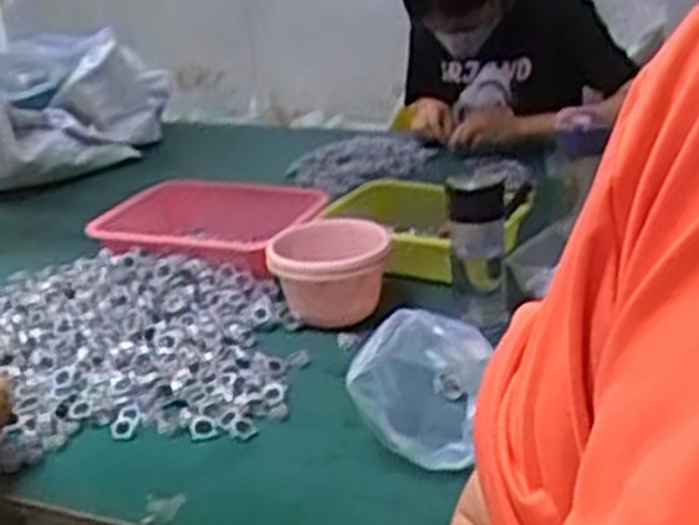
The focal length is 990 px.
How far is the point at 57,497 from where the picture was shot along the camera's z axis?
0.884 metres

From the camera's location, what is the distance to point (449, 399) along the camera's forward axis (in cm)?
97.6

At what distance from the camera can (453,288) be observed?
3.636 feet

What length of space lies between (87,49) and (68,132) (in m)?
0.177

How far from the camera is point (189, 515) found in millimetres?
849

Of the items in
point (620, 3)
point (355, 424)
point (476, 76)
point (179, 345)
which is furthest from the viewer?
point (620, 3)

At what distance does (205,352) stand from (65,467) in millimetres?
195

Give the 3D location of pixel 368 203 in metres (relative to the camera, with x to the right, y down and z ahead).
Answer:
(0.024, -0.074, 1.230)

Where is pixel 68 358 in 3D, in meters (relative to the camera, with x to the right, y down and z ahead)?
(-0.297, 0.101, 1.040)

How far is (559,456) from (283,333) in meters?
0.814

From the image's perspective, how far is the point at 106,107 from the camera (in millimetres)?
1379

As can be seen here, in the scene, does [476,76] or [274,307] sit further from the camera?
[476,76]

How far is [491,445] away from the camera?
1.059 feet

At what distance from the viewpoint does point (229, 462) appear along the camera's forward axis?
0.915m

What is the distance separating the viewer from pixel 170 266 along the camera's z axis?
1153 millimetres

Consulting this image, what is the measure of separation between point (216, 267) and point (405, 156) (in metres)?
0.405

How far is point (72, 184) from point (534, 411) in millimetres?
1267

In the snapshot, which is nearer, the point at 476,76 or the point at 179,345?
the point at 179,345

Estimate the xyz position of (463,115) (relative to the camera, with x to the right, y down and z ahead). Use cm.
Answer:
(17.2, -22.2, 149.5)

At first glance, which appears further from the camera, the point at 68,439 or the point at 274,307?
the point at 274,307

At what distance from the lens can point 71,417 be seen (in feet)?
3.231

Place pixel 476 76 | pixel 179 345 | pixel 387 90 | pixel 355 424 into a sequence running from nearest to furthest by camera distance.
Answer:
1. pixel 355 424
2. pixel 179 345
3. pixel 476 76
4. pixel 387 90

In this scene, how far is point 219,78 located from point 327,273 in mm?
892
